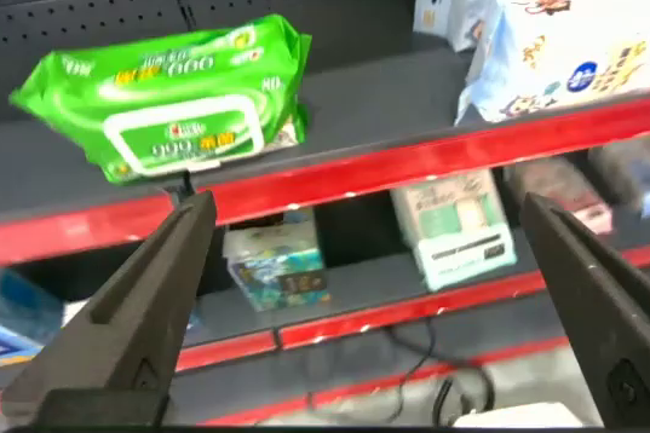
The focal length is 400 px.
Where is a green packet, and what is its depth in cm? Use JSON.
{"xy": [170, 104], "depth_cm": 29.9}
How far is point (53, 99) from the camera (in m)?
0.282
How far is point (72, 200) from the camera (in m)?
0.354
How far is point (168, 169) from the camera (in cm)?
35.0
